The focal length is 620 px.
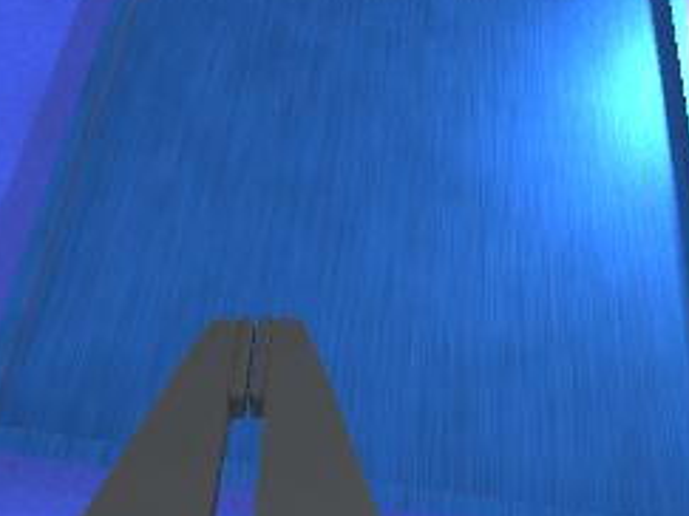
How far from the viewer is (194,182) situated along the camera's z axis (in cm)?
26.4

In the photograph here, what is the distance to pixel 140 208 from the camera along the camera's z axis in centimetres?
25.7

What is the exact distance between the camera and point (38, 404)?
0.23 meters

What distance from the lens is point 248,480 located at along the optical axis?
8.98 inches

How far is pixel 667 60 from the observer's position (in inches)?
12.63

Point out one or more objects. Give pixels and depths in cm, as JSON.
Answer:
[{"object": "tray", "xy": [401, 211], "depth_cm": 27.4}]

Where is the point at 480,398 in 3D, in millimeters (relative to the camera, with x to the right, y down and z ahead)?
(52, 53, 256)

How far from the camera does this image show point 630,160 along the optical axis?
0.30 metres

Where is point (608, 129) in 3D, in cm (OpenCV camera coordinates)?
(12.8, -6.4, 30.3)

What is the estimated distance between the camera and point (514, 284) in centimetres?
27.2

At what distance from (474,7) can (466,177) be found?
0.10m

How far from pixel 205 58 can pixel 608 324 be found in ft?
0.70

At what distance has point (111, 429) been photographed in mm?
233
